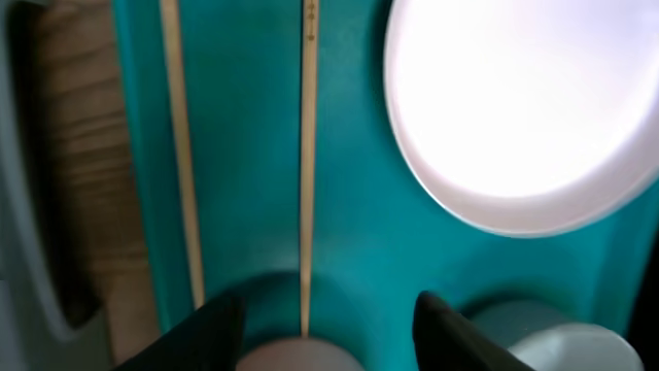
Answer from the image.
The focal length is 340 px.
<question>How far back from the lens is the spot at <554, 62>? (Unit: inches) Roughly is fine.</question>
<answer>about 8 inches</answer>
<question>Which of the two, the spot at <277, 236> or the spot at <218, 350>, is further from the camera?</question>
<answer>the spot at <277, 236></answer>
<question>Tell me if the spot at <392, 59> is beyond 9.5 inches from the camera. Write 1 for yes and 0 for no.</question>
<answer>0</answer>
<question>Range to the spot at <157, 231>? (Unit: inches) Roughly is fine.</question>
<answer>about 7 inches</answer>
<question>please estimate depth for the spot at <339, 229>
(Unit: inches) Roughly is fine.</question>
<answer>about 8 inches</answer>
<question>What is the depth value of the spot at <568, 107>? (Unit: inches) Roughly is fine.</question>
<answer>about 8 inches</answer>
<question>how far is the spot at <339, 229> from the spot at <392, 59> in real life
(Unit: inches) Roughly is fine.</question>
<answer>about 4 inches</answer>
